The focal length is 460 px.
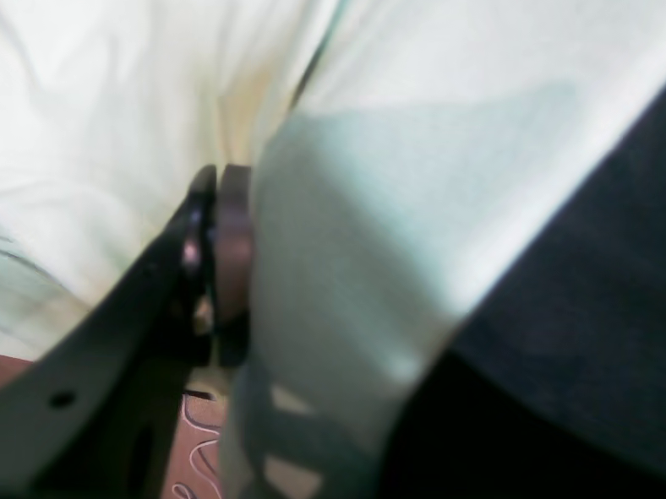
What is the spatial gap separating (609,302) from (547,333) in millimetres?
23

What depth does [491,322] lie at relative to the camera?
188 millimetres

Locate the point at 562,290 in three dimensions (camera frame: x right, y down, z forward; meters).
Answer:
(0.079, 0.015, 0.181)

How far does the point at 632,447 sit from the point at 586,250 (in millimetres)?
90

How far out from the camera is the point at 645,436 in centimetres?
20.4

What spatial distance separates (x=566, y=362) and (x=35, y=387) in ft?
0.61

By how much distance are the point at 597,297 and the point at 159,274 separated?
0.16 meters

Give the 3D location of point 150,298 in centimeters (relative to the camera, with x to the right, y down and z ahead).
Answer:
(-3.1, 0.8, 7.4)

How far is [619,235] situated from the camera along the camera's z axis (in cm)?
17.2

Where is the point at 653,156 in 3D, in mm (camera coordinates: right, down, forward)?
(97, -29, 161)

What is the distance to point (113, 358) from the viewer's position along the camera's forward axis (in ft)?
0.20

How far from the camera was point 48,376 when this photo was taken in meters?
0.06

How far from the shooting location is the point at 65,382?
5.6 cm

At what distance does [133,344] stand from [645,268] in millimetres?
173

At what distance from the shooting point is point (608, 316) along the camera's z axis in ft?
0.60

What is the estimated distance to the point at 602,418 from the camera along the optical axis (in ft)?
0.66

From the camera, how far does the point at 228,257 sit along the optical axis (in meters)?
0.09
